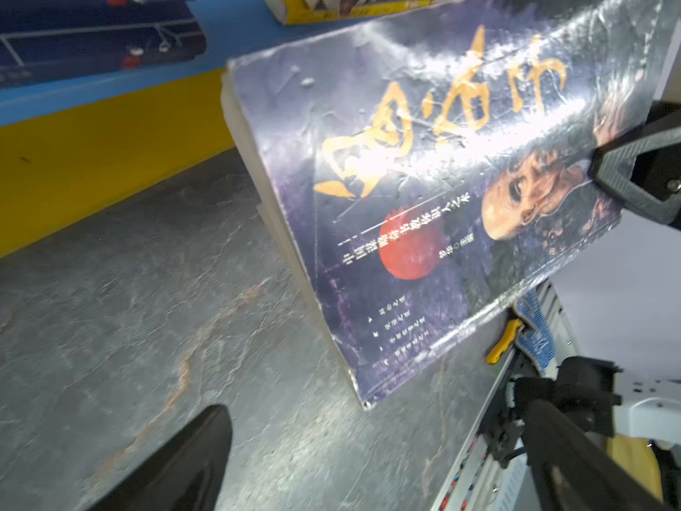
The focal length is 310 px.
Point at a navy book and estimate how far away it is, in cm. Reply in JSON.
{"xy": [419, 129], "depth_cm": 12.4}
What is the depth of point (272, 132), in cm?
9.5
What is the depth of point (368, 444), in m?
0.327
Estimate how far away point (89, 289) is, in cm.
22.0
